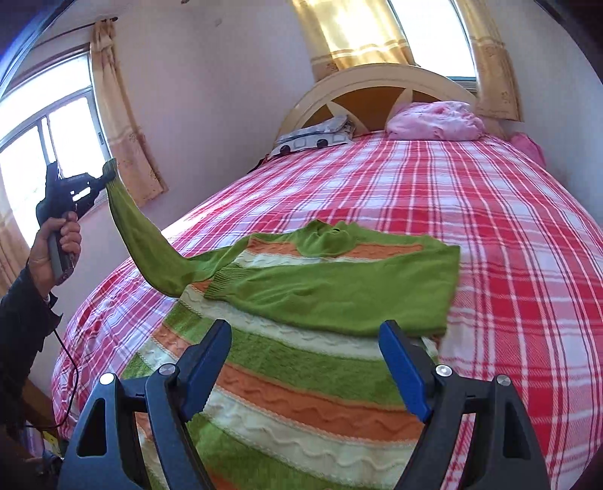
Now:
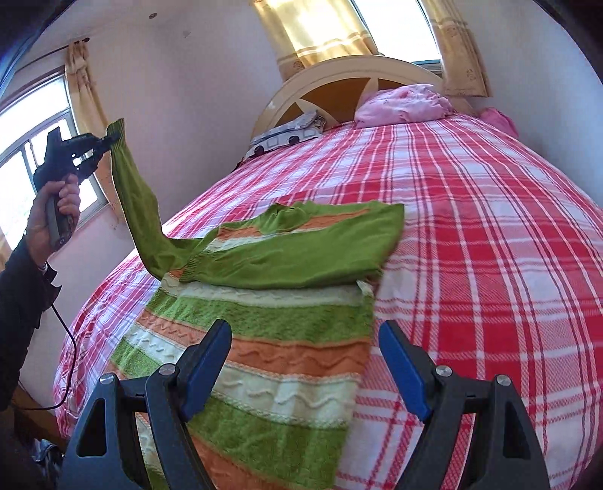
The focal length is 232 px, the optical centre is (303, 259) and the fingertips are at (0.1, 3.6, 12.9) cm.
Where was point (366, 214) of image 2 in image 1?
[422, 252]
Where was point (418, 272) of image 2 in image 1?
[475, 328]
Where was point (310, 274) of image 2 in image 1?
[367, 318]
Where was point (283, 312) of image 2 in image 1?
[341, 363]
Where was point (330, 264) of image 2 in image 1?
[390, 309]
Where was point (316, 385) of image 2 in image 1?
[382, 449]
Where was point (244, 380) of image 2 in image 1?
[301, 440]
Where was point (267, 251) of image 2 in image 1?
[311, 281]
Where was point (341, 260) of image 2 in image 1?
[404, 309]
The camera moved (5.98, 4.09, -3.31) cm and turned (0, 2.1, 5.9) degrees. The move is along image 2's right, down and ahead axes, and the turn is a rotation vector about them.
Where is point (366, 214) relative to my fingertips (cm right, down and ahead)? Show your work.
Same point in image 1: (422, 252)
Lens distortion: too large to triangulate
Depth: about 32.8 cm
Right of the camera: about 9.3 cm
Down from the camera: about -6.5 cm
From the fingertips = (right, down, depth) - fingertips = (9.3, -6.5, 32.8) - (0.1, 3.6, 12.9) = (9.2, -10.1, 19.9) cm
Would the fingertips close on that exact spot? no
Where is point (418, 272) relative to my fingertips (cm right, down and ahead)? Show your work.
Same point in image 1: (475, 328)
Lens distortion: too large to triangulate
Depth: about 22.8 cm
Right of the camera: about 12.4 cm
Down from the camera: about 1.4 cm
From the fingertips = (right, down, depth) - fingertips = (12.4, 1.4, 22.8) - (0.1, 3.6, 12.9) = (12.3, -2.2, 9.9) cm
Would the fingertips close on that exact spot? no
